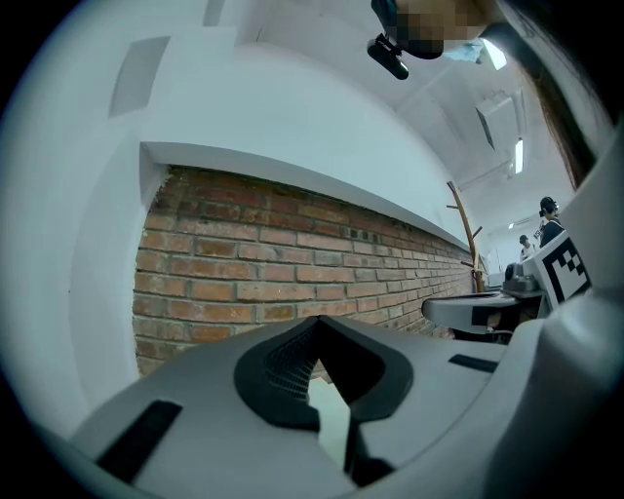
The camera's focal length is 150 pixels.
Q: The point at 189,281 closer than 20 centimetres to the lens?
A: No.
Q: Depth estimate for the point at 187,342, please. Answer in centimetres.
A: Approx. 26.4 centimetres.
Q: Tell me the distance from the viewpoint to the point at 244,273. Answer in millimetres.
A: Approx. 383 millimetres.
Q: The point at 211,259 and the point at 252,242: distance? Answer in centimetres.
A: Approx. 12.5 centimetres.
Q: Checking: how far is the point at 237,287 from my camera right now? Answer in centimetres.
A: Approx. 36.4 centimetres.
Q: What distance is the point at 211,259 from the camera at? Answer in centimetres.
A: Approx. 35.1 centimetres.
